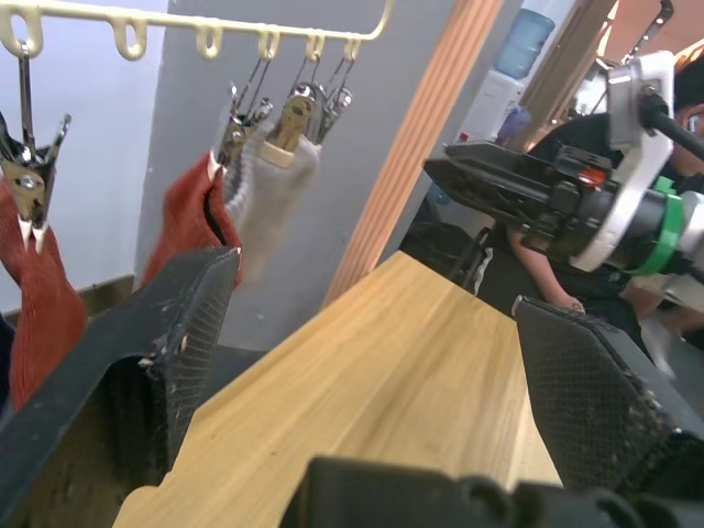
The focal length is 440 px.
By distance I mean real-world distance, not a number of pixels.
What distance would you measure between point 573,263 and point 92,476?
0.254 m

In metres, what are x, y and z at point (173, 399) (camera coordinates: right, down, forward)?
(-0.027, 0.021, 0.066)

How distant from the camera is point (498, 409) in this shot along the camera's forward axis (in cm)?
48.5

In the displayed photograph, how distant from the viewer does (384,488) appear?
0.046m

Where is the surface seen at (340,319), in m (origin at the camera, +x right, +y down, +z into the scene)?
(-0.010, 0.074, 0.548)

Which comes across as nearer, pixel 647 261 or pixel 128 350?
pixel 128 350

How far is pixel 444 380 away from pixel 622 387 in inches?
17.89

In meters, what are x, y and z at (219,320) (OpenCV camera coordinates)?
(-0.027, 0.013, 0.091)

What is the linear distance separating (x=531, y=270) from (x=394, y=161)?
0.597 metres

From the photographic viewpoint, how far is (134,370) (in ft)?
0.197

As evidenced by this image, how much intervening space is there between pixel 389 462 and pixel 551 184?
10.92 inches

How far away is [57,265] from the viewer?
0.195m

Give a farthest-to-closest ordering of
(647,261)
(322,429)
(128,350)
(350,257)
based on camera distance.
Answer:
1. (350,257)
2. (322,429)
3. (647,261)
4. (128,350)

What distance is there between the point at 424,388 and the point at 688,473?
436 millimetres

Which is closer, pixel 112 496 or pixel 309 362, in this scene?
pixel 112 496

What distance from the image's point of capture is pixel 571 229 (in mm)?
236

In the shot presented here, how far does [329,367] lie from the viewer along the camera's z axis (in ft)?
1.544

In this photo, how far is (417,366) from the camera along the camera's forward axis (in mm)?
509

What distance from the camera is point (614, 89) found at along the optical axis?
216mm

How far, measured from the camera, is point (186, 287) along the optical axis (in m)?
0.074

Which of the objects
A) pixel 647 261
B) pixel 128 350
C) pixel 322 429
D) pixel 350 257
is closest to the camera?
pixel 128 350
